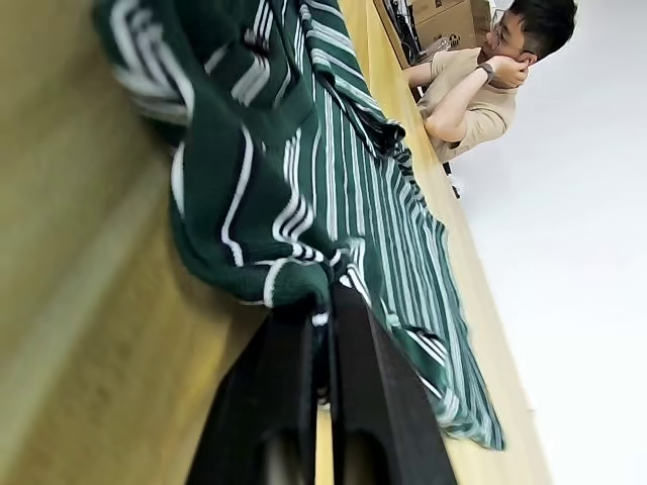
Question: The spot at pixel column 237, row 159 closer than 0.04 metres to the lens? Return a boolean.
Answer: False

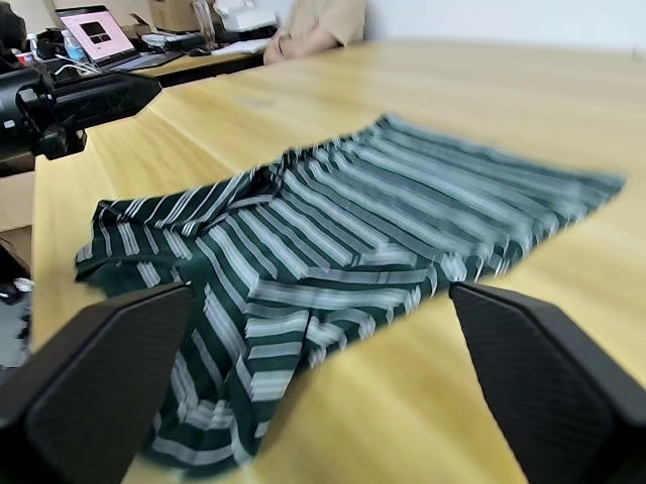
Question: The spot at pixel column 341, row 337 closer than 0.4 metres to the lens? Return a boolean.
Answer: True

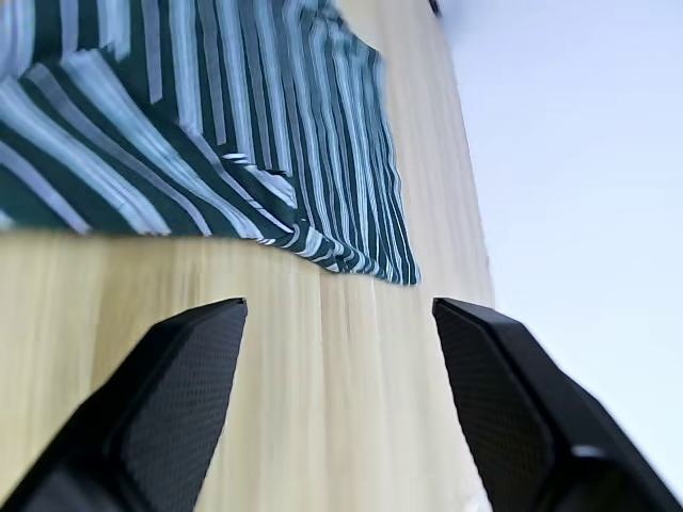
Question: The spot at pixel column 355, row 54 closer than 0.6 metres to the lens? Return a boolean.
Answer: True

